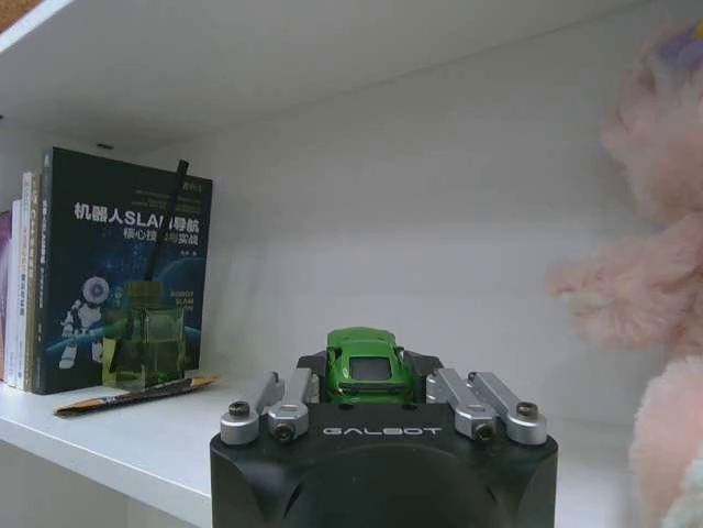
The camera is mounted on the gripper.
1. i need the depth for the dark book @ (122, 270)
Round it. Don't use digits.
fifty centimetres
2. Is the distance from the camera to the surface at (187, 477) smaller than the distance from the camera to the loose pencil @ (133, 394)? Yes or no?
yes
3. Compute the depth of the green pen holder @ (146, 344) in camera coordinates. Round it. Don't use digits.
forty-four centimetres
